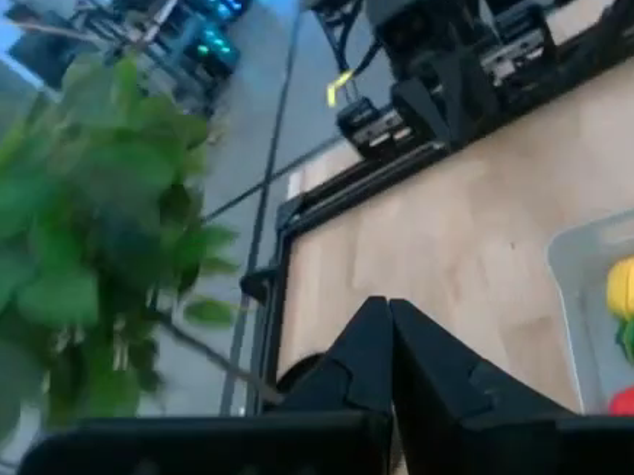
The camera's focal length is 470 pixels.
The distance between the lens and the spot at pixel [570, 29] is 58.7 cm.
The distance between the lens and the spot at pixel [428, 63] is 36.8 cm.
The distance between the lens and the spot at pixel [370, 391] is 6.4 cm.
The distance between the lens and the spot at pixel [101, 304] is 22.1 cm.
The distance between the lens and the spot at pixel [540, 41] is 35.2 cm.
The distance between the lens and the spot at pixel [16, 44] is 379.6 cm.
